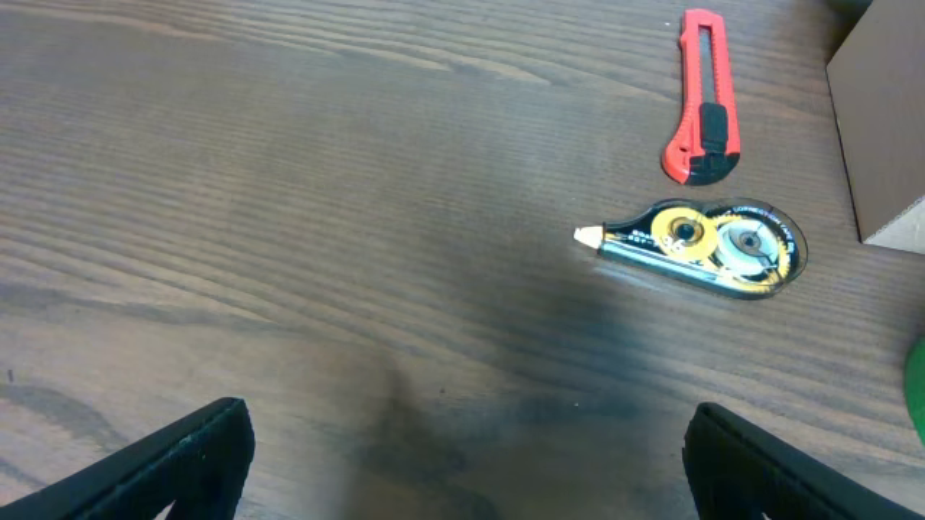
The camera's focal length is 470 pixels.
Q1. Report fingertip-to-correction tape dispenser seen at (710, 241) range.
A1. Approximately 177 mm

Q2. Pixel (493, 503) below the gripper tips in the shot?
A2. Yes

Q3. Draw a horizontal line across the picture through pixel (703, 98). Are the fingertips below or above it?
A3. Below

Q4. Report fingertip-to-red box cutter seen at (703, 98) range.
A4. Approximately 272 mm

